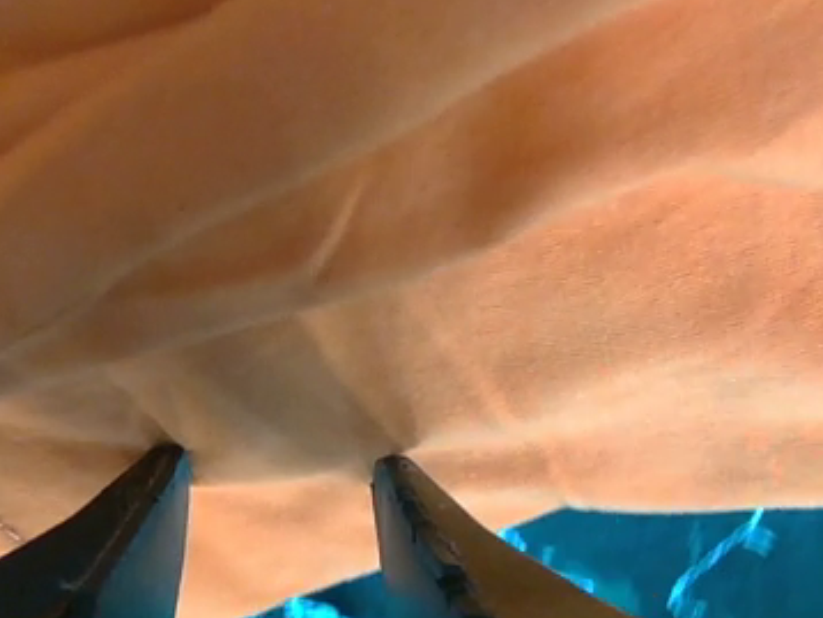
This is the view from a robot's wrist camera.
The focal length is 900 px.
[INFO] the cloth at (548, 143) distance from fingertips: 7cm
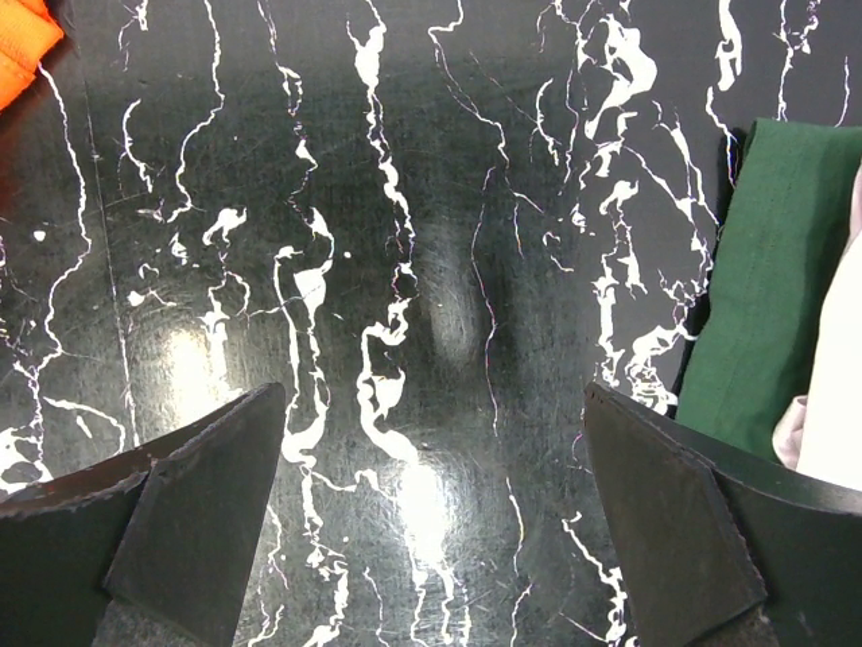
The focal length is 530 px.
[INFO] the orange cloth at (31, 33) distance from fingertips: 23cm
